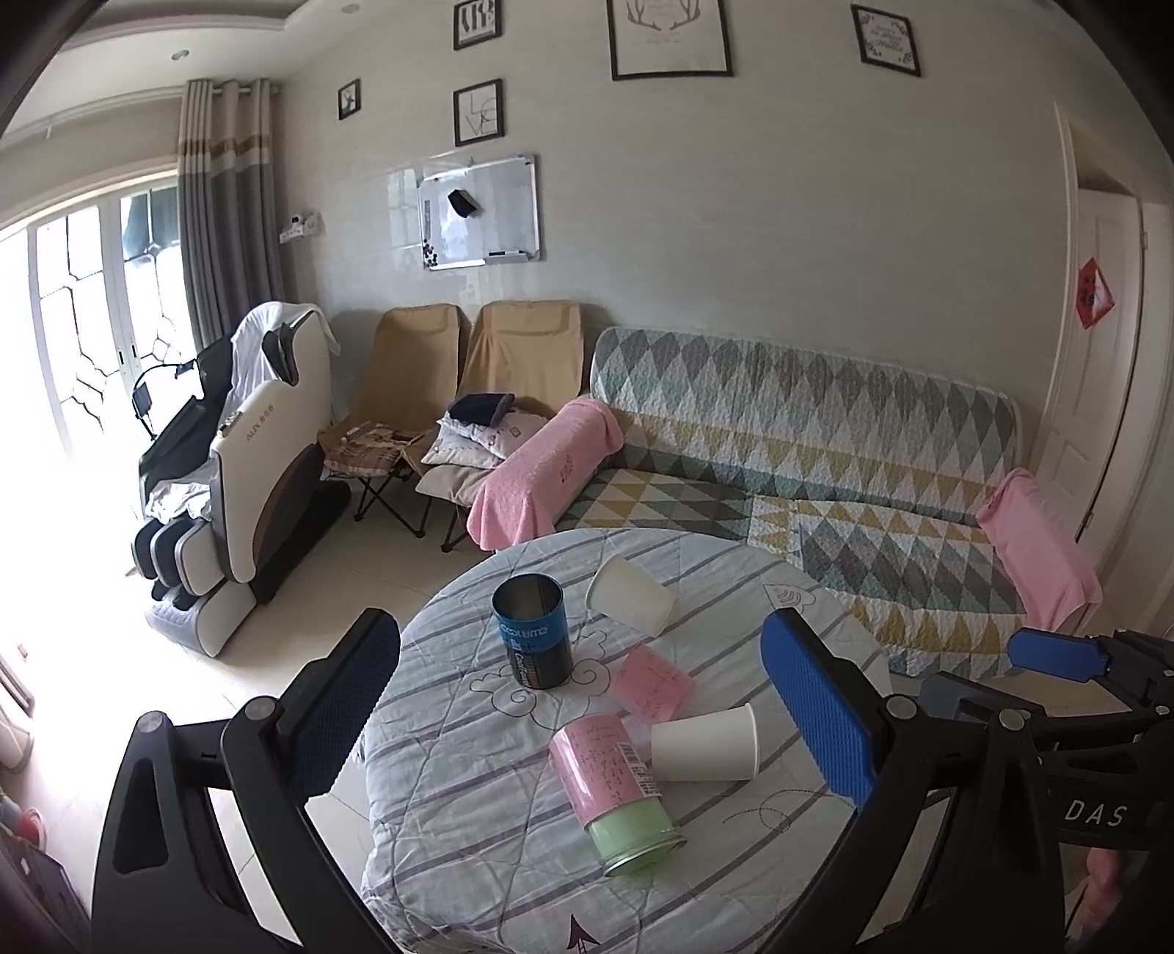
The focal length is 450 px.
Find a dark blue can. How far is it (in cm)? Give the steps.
Location: (531, 630)
Opposite edges: (501, 636), (567, 627)
Size in the image = √((567 − 501)² + (636 − 627)²) = 67 px
Real size ≈ 6.0 cm
Depth = focal length × real size ÷ size in the image = 450 × 6.0 ÷ 67 = 40.3 cm
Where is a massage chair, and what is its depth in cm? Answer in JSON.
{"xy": [243, 470], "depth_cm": 126.4}
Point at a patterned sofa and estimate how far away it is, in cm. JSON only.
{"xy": [807, 470], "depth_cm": 130.0}
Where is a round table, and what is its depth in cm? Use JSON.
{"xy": [456, 821], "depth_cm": 29.4}
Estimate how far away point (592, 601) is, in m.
0.486
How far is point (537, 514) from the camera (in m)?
1.085
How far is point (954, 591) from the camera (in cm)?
86.5
